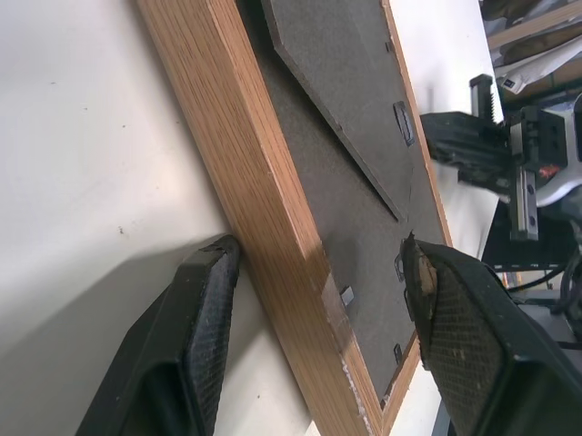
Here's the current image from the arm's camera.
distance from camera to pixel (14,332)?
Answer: 7.0 centimeters
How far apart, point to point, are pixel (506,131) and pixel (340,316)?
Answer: 20.3 centimeters
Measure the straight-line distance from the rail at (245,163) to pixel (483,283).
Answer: 6.1 centimeters
